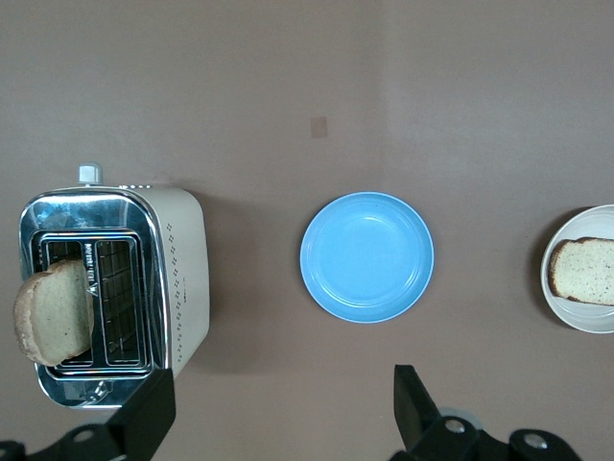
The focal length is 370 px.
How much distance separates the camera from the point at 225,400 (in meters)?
0.607

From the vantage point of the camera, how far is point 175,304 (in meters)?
0.423

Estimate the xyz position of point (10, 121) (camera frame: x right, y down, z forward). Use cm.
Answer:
(-44.6, -16.8, 54.9)

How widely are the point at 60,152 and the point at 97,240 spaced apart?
0.854 feet

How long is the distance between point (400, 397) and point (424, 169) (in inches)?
18.40

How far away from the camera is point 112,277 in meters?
0.422

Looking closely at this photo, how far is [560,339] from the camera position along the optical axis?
0.589 m

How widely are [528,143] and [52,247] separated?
2.093ft

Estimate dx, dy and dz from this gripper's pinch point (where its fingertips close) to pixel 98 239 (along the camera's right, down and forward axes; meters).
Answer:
(-0.212, -0.057, 0.223)

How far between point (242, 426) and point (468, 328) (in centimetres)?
40.3

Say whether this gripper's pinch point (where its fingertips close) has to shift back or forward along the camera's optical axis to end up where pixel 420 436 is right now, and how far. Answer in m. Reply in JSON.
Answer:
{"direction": "back", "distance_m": 0.052}

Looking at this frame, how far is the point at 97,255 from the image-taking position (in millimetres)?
392

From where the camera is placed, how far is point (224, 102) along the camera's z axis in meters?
0.544

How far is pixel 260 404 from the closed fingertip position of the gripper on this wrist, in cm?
49.9

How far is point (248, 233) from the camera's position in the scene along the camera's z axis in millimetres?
570

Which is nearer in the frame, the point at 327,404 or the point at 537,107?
the point at 537,107

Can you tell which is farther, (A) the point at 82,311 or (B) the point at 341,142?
(B) the point at 341,142

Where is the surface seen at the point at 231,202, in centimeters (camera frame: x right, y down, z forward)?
(-11.9, -4.9, 56.4)

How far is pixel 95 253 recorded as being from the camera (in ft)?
1.282

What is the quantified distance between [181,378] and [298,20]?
0.579 m

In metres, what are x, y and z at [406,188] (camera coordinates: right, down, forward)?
(0.145, -0.069, 0.559)

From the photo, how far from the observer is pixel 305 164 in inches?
21.87

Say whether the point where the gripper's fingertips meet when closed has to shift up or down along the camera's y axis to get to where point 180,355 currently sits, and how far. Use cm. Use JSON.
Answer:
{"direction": "down", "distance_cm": 8.3}

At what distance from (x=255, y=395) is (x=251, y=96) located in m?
0.469
